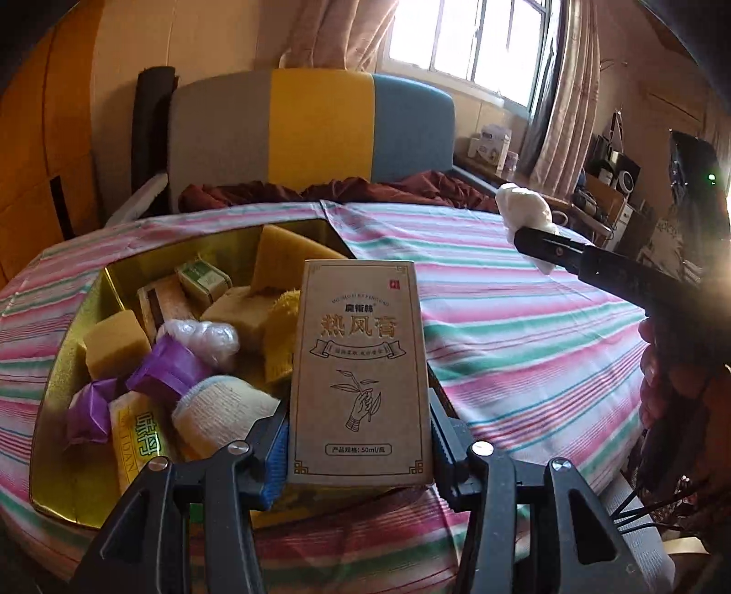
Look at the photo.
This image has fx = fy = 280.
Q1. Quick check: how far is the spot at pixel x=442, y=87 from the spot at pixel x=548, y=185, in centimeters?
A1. 93

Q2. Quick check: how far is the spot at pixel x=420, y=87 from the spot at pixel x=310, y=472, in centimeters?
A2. 126

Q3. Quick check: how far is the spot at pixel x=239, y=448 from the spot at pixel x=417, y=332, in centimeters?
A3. 8

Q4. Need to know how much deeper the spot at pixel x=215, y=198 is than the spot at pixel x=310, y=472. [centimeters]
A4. 41

